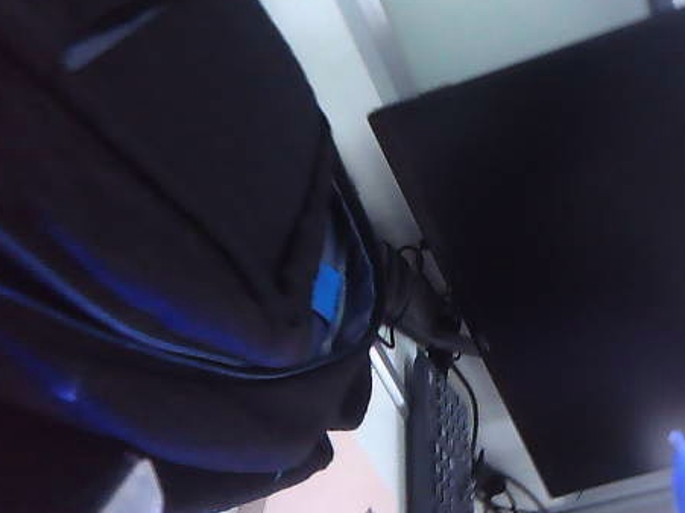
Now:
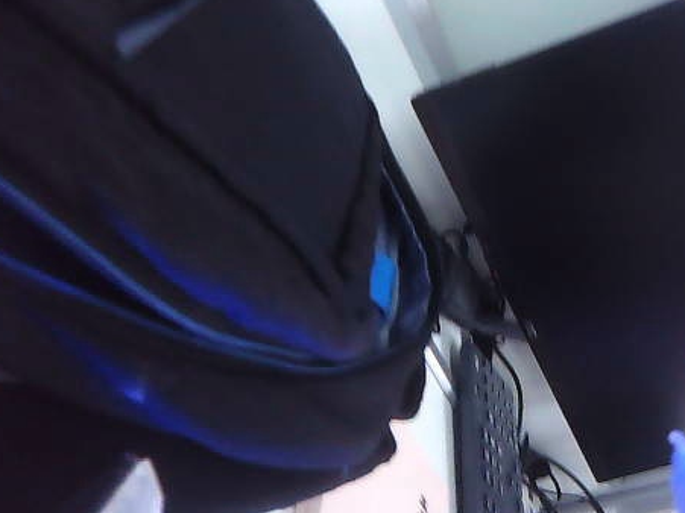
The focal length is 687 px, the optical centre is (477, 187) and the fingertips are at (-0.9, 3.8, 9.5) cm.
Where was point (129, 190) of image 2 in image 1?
[65, 198]
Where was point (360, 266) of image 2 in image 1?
[303, 277]
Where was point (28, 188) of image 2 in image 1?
out of view
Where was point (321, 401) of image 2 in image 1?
[254, 406]
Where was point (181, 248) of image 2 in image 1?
[113, 253]
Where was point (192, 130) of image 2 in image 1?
[131, 142]
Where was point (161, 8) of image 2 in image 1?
[113, 22]
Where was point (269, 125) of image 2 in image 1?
[215, 136]
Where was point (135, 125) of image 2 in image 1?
[75, 136]
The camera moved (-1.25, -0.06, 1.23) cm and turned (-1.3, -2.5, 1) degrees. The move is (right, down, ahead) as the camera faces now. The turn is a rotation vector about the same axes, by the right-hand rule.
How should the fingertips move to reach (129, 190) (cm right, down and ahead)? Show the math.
In image 1: (65, 198)
Lens distortion: small
With the camera's turn undone = (65, 198) rotated by (1.3, 2.5, -1) degrees = (105, 189)
Shift in x = 105 - 129 = -24 px
Pixels from centre = 105 - 477 = -372 px
Depth = (focal length * move right - pixels from centre * move ahead) / shift = (687 * (-1.25) - (-372) * 1.23) / (-24) = (-858.75 - (-457.56)) / (-24) = -401.19 / (-24) = 16.7 cm
Right of the camera = (x - centre x) * depth / focal length = (129 - 477) * 16.7 / 687 = -8.5 cm
Down from the camera = (y - centre y) * depth / focal length = (190 - 187) * 16.7 / 687 = 0.1 cm
Offset = (right, down, depth) - fingertips = (-8.5, 0.1, 16.7) - (-0.9, 3.8, 9.5) = (-7.6, -3.7, 7.2) cm
Between the fingers? no
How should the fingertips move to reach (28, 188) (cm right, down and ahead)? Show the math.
In image 1: out of view, so can't triangulate
Estimated depth ~ 15.2 cm
Right of the camera = (x - centre x) * depth / focal length = (28 - 477) * 15.2 / 687 = -9.9 cm
Down from the camera = (y - centre y) * depth / focal length = (188 - 187) * 15.2 / 687 = 0.0 cm
Offset = (right, down, depth) - fingertips = (-9.9, 0.0, 15.2) - (-0.9, 3.8, 9.5) = (-9.0, -3.8, 5.7) cm
Between the fingers? no
